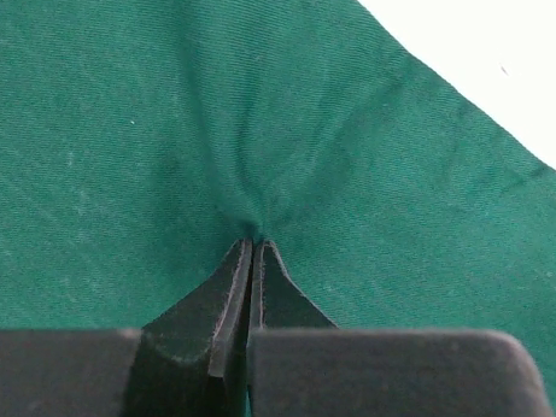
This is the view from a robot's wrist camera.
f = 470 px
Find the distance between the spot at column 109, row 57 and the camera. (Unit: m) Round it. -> 0.13 meters
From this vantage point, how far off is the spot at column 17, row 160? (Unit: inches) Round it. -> 5 inches
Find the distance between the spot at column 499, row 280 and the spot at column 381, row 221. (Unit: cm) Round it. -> 5 centimeters
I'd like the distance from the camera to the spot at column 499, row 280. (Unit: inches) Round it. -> 6 inches
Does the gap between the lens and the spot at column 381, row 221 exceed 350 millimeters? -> no
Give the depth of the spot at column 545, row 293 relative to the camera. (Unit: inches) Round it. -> 6 inches
